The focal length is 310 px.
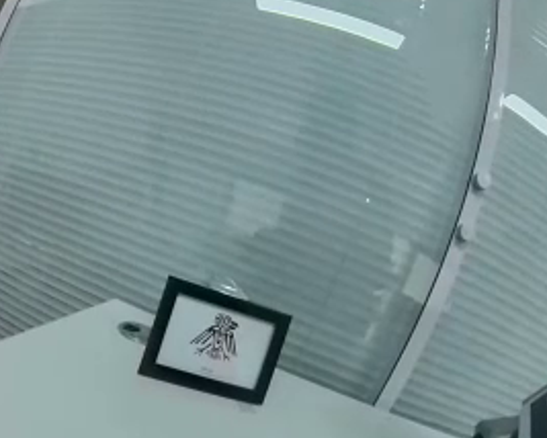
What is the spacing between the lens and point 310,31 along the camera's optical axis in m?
0.561

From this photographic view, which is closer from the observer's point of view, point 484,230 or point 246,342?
point 246,342

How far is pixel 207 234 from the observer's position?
521 mm

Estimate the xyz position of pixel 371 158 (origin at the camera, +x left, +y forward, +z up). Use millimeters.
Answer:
(-166, 540, 104)

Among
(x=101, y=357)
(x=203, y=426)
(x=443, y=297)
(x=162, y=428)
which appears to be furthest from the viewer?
(x=443, y=297)

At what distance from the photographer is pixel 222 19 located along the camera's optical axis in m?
0.560

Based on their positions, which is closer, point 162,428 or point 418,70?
point 162,428

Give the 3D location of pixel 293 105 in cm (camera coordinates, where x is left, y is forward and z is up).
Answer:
(-3.8, 54.5, 19.6)

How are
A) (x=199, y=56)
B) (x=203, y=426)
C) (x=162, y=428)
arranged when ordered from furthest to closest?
(x=199, y=56), (x=203, y=426), (x=162, y=428)

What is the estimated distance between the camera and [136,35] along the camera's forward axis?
1.823 ft

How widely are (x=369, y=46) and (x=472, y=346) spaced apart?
566 millimetres

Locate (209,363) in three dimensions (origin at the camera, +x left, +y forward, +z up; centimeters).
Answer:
(6.5, 30.1, -15.5)

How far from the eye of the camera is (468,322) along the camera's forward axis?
1.685 ft

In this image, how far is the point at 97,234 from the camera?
51.6 centimetres

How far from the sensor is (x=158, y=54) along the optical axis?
552mm

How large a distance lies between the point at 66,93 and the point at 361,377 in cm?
79.6

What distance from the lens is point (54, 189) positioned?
20.61 inches

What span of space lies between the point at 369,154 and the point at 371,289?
0.226 meters

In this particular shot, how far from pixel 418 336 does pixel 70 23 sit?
931 mm

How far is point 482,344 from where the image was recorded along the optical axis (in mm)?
510

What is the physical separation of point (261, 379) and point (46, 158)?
0.587m

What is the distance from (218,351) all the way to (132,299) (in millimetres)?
280

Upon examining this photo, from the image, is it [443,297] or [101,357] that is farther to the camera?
[443,297]
